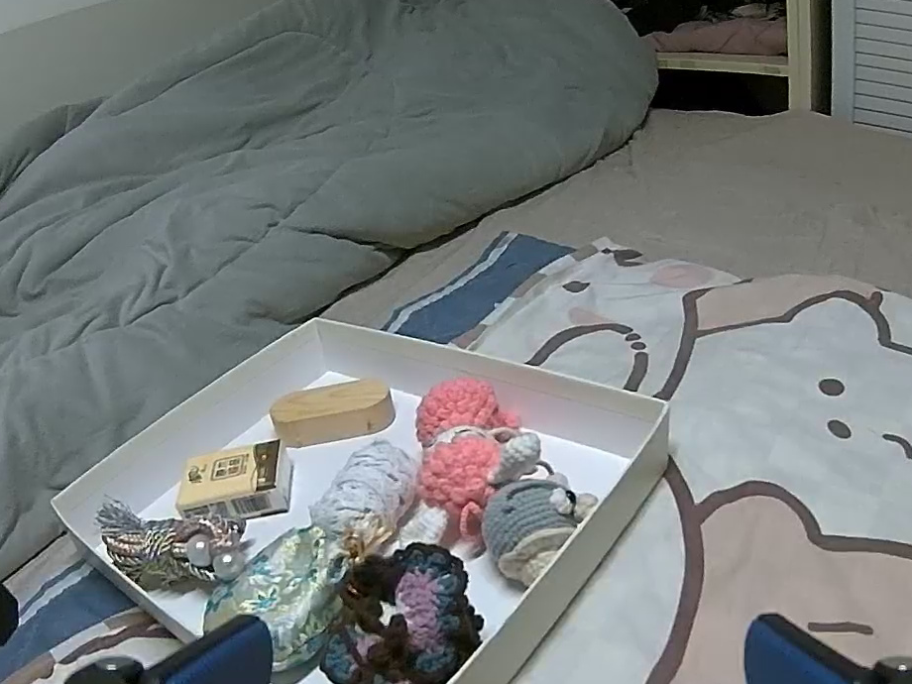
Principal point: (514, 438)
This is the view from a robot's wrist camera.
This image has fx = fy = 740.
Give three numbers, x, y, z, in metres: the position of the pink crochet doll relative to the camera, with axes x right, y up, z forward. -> (-0.028, -0.003, 0.407)
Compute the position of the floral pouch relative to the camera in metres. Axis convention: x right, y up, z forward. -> (-0.120, -0.079, 0.361)
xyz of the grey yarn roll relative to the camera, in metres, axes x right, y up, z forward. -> (-0.087, -0.034, 0.410)
